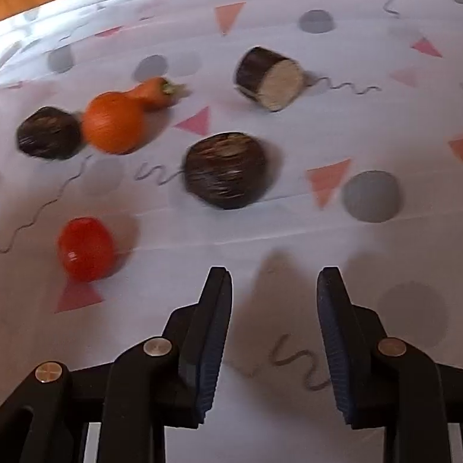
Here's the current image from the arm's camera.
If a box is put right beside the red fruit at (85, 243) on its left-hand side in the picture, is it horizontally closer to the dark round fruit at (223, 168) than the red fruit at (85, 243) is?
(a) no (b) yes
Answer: (a)
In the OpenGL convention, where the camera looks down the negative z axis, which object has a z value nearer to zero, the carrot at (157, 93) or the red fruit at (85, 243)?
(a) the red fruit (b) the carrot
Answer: (a)
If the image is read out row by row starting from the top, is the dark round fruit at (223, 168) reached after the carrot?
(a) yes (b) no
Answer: (a)
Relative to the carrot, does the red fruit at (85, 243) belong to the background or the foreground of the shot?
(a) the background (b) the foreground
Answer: (b)
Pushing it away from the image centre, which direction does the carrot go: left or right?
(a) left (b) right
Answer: (a)
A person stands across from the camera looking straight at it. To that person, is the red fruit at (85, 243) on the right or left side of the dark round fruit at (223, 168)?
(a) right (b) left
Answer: (a)
